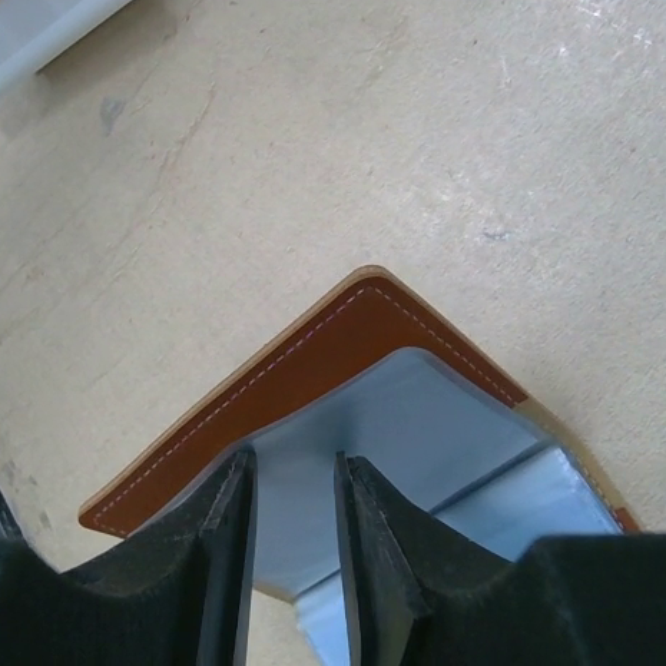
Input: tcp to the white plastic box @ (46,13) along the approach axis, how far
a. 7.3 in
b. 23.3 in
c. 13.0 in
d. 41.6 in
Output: a
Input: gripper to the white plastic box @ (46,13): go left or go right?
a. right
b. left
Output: b
